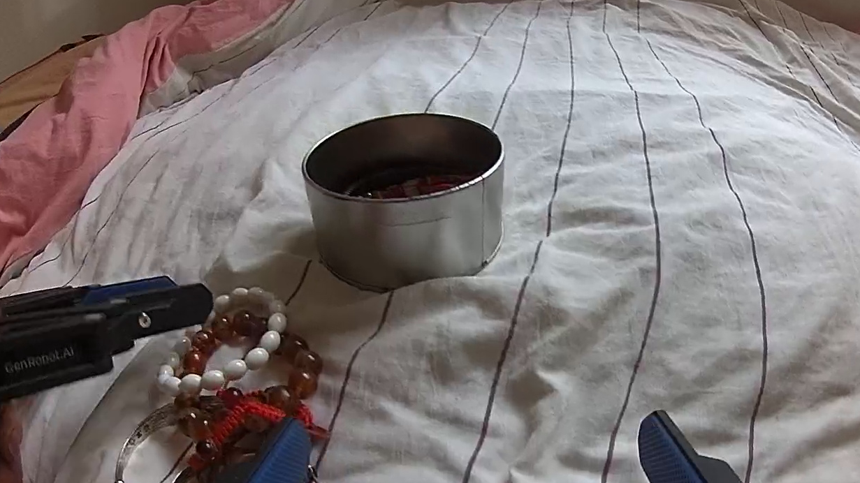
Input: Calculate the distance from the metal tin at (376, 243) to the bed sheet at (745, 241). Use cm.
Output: Around 17.4 cm, point to point.
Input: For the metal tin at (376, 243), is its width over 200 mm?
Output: No
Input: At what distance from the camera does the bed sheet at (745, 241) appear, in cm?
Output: 18.1 cm.
